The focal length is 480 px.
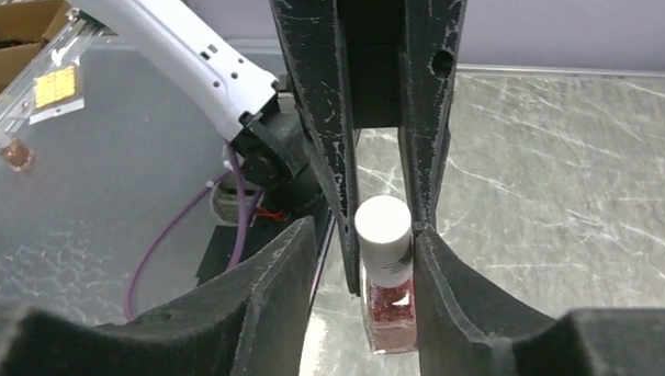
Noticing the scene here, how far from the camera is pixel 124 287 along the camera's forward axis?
53.7cm

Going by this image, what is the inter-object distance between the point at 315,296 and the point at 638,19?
541 mm

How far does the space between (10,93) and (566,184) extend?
0.84m

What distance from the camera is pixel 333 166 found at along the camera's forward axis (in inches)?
6.51

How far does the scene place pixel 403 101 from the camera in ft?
0.54

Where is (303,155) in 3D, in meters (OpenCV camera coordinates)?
(-0.026, -0.032, 0.460)

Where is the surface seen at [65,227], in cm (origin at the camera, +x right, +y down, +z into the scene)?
(-31.9, 4.7, 60.6)

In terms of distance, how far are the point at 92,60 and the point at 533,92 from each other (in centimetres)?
69.6

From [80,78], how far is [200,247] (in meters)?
0.42

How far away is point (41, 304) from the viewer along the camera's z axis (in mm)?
546

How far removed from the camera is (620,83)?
588 mm

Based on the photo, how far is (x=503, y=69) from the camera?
0.65 meters

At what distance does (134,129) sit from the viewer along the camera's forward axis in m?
0.69

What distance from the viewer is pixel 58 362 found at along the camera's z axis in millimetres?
42

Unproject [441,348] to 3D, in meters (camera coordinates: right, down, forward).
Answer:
(0.017, 0.025, 0.075)

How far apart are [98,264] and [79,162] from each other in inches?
7.00

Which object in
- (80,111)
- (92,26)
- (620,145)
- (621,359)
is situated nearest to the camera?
(621,359)

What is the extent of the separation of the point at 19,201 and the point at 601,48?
804 mm

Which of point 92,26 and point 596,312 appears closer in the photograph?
point 596,312

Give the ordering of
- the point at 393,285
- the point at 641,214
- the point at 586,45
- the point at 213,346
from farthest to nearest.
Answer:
1. the point at 586,45
2. the point at 641,214
3. the point at 393,285
4. the point at 213,346

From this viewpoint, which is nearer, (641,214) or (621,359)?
(621,359)

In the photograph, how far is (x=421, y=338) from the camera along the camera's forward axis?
0.348ft

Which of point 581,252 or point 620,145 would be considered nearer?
point 581,252
